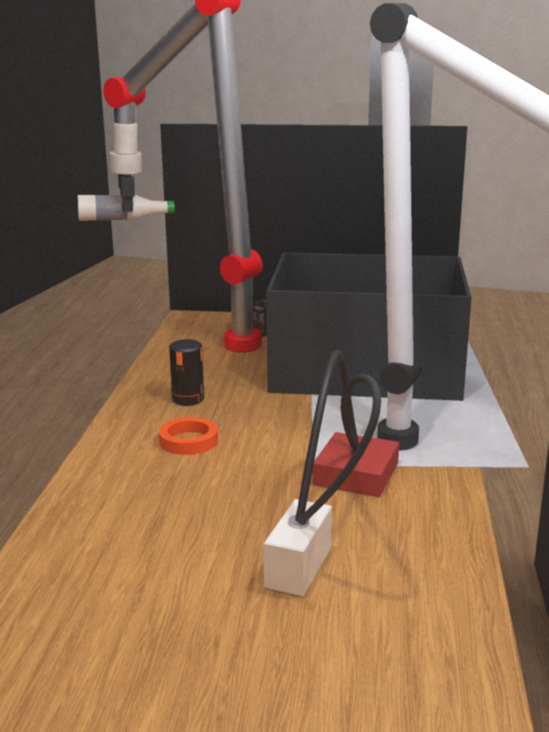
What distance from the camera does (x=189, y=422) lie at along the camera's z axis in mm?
1683

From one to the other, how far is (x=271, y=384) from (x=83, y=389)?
202.5cm

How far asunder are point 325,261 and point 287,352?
1.047 ft

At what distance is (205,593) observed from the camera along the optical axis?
1.226 m

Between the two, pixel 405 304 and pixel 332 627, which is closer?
pixel 332 627

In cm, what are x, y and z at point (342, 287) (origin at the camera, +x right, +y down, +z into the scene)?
(15.5, -18.0, 205.9)

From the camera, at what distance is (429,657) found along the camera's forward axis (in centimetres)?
110.4

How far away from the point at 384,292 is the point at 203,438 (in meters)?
0.654

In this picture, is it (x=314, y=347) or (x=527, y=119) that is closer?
(x=527, y=119)

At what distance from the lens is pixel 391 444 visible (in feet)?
5.049

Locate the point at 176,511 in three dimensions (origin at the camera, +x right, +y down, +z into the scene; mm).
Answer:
(-156, 232, 1426)

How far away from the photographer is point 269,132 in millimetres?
2204

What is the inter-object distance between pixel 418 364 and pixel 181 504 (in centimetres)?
48.9

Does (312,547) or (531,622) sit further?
(531,622)

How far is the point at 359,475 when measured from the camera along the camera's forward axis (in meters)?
1.459

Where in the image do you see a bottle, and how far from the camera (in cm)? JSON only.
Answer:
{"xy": [114, 207], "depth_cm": 216.0}

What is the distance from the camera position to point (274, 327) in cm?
180.2

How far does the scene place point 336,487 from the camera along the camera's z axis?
1171 millimetres
